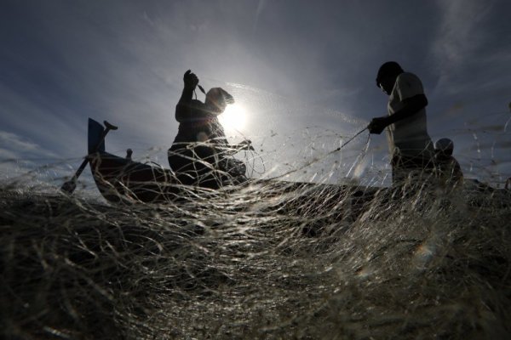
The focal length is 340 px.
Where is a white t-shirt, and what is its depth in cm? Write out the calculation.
Location: (410, 125)
Edge pixels: (403, 72), (412, 155)
Apparent span = √((412 - 403)² + (155 - 72)²) = 83 px
True span ≈ 75.5 cm
Distance from the camera = focal length × true span / apparent span = 340 × 75.5 / 83 = 309.3 cm
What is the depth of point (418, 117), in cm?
302.5
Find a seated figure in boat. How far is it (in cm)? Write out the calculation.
Location: (203, 139)
Edge pixels: (189, 70), (212, 188)
Apparent span = √((212 - 189)² + (188 - 70)²) = 120 px
True span ≈ 131.7 cm
Distance from the camera = focal length × true span / apparent span = 340 × 131.7 / 120 = 373.1 cm
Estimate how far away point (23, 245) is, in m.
1.41
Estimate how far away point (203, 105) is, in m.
4.23
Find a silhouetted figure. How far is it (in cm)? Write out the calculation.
Location: (404, 121)
Edge pixels: (394, 61), (412, 171)
Apparent span = √((412 - 394)² + (171 - 61)²) = 111 px
True span ≈ 99.0 cm
Distance from the camera = focal length × true span / apparent span = 340 × 99.0 / 111 = 303.2 cm
